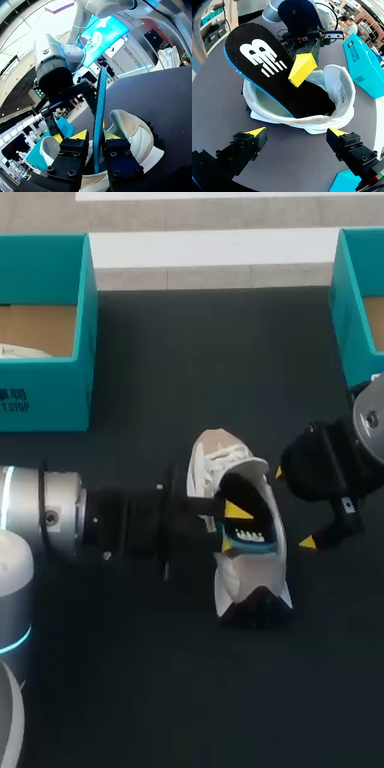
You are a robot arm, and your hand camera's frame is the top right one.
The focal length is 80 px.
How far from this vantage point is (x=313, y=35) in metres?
0.10

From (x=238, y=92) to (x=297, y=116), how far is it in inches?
6.79

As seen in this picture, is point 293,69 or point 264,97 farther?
point 264,97

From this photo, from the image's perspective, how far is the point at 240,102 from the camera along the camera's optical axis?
7.62 inches

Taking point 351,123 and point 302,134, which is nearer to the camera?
point 302,134

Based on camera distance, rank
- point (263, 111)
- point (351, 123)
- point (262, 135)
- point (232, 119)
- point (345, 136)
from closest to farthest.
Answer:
1. point (345, 136)
2. point (262, 135)
3. point (263, 111)
4. point (232, 119)
5. point (351, 123)

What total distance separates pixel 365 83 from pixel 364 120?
0.601ft

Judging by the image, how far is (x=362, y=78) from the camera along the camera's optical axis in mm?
266

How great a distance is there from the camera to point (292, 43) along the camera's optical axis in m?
0.13

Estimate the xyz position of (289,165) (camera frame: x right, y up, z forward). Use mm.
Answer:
(-1, -177, 163)

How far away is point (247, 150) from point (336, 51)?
525 mm

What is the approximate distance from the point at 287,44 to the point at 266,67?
9.7cm

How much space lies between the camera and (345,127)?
22.7cm

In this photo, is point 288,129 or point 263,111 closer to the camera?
point 263,111

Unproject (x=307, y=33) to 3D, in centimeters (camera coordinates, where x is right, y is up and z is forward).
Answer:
(2.8, 9.9, 10.4)

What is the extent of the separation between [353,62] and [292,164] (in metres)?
0.49

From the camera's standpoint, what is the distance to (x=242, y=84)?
0.21 metres

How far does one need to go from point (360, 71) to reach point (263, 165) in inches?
18.91

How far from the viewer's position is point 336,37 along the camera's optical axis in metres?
0.09

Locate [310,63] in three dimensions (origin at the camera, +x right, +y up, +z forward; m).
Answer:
(0.026, 0.040, 0.095)

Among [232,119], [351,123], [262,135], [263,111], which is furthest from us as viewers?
[351,123]

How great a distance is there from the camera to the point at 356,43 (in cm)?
28.5

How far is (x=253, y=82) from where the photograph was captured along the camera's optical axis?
0.231 feet
